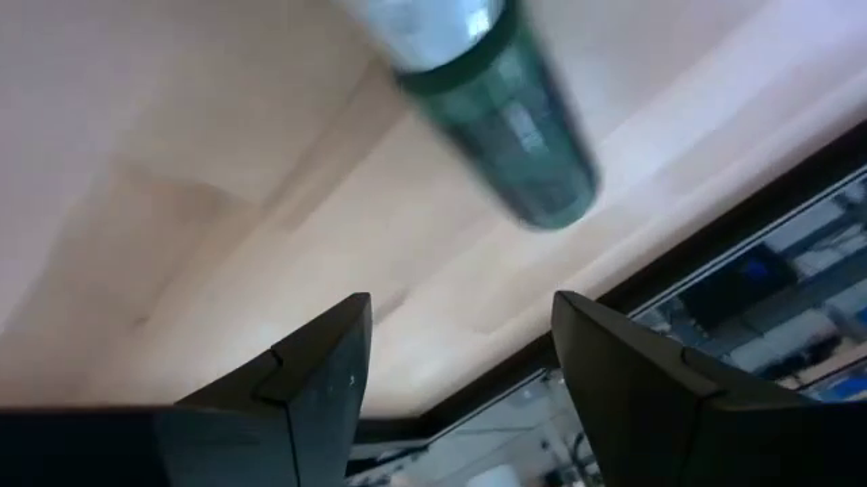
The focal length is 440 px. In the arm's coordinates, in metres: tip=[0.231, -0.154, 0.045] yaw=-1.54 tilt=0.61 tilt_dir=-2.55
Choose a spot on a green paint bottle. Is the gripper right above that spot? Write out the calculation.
Green paint bottle: at (501, 115)
Spot straight below the gripper: (398, 162)
Error right in the image ≈ 0.017 m
Error up in the image ≈ 0.034 m
Image right, in the arm's axes = (cos(yaw), sin(yaw)) = (cos(-1.54), sin(-1.54)) = (0.031, -1.000)
Image up, in the arm's axes = (-sin(yaw), cos(yaw)) = (1.000, 0.031)
Move = error right * image right + error up * image up = 0.017 * (0.031, -1.000) + 0.034 * (1.000, 0.031) = (0.035, -0.016) m
Target = tip + move = (0.231, -0.154) + (0.035, -0.016) = (0.266, -0.170) m
Distance to move = sqrt(0.035^2 + (-0.016)^2) = 0.038 m
Lined up (within 0.02 m)? 0.038 >= 0.02, so no
